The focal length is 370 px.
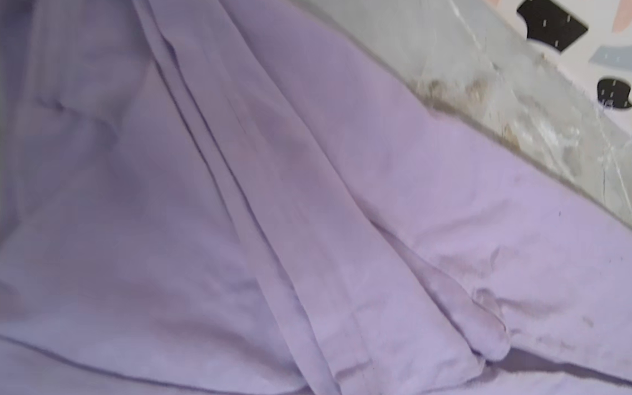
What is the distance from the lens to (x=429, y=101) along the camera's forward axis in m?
0.214

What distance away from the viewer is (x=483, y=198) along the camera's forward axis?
0.221m

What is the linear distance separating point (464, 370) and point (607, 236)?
0.584ft

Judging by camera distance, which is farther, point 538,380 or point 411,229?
point 538,380

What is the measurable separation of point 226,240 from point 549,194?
220 millimetres

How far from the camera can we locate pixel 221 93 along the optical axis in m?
0.174

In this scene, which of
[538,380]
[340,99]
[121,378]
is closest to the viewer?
[121,378]

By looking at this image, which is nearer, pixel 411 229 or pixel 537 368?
pixel 411 229

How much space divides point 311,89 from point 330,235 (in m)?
0.066

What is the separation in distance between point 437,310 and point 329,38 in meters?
0.146

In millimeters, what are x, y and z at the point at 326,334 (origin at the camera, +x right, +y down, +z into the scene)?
(6, 61, 177)

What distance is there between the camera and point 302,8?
0.193 meters

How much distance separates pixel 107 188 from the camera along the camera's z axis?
0.512 feet

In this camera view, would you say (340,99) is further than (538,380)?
No

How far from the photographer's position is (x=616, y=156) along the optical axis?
0.928 ft

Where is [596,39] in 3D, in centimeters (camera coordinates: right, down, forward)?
(21.4, -11.4, 26.1)

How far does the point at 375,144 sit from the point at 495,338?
0.136 meters

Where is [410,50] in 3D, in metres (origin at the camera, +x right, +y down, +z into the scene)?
(0.055, -0.077, 0.213)

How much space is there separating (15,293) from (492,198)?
0.742 feet

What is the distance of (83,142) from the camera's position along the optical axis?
0.156 metres

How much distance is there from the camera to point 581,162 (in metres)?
0.263

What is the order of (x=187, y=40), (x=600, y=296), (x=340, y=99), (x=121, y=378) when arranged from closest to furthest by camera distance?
(x=121, y=378) < (x=187, y=40) < (x=340, y=99) < (x=600, y=296)

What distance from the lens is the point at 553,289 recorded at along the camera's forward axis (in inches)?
9.34
